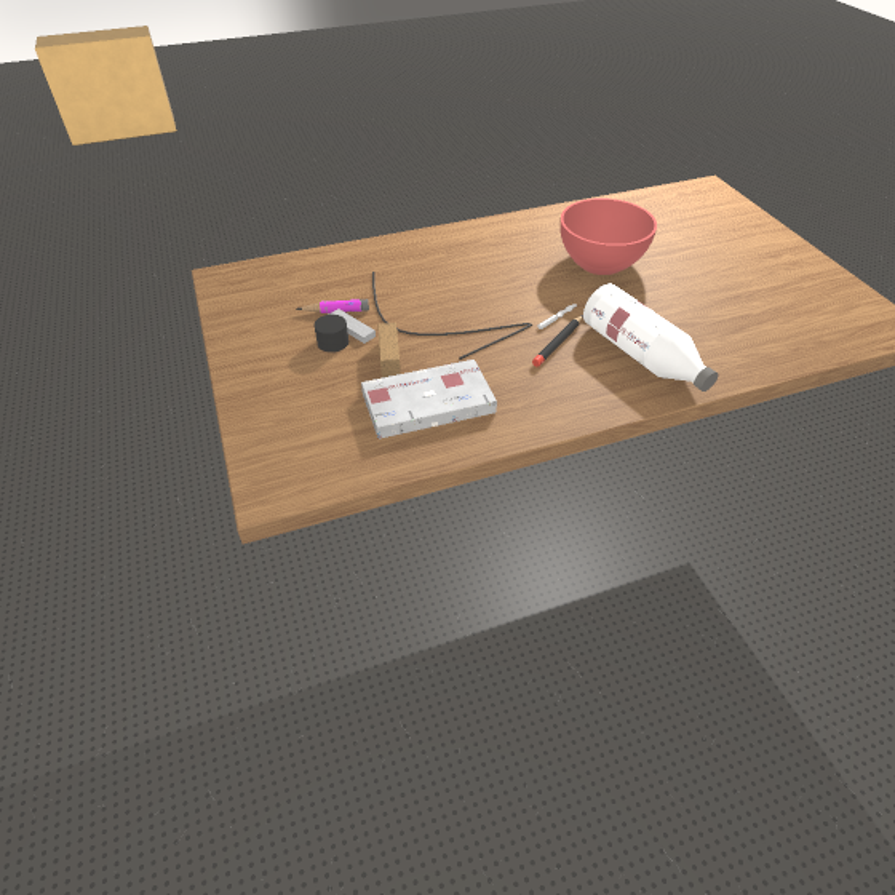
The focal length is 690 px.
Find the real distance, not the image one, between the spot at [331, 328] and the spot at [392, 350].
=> about 0.102 m
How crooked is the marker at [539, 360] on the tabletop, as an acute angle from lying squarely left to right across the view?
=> about 54 deg
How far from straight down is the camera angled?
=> about 44 deg
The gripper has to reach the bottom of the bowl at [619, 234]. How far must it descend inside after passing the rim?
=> about 0.072 m
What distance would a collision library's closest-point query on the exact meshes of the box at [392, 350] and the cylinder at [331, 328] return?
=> about 0.045 m
